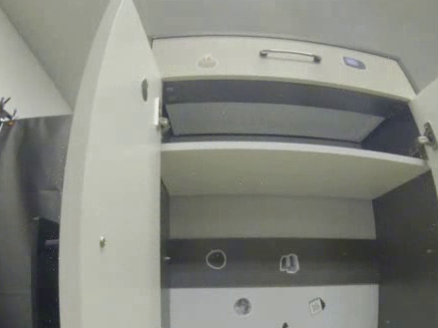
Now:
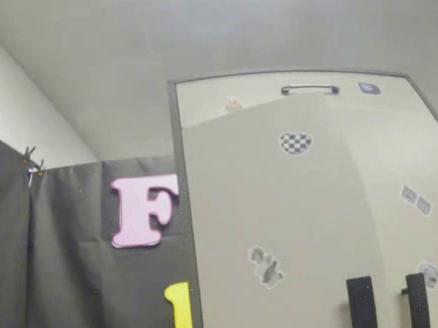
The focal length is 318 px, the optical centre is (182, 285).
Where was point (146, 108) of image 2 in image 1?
hidden
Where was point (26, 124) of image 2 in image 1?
[5, 75]
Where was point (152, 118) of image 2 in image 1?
hidden
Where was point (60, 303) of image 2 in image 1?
[12, 252]
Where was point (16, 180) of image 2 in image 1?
out of view
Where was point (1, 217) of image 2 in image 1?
out of view
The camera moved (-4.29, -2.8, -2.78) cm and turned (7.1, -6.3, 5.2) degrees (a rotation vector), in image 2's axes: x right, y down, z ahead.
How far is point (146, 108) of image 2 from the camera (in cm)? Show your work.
In image 1: hidden, so can't triangulate
Estimated depth ≈ 239.6 cm
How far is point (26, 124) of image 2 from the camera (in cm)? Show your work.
In image 1: (5, 75)
Lens distortion: too large to triangulate
Estimated depth ≈ 170.9 cm
